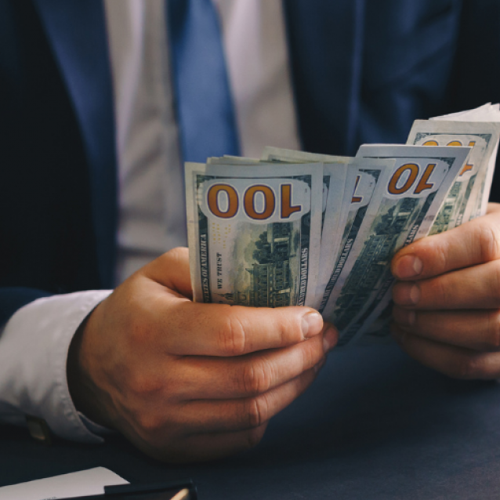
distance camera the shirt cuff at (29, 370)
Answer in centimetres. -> 47.8
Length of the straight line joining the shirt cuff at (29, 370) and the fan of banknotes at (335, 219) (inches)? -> 6.7
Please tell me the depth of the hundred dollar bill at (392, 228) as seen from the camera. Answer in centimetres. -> 46.4
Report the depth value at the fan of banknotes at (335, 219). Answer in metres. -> 0.447
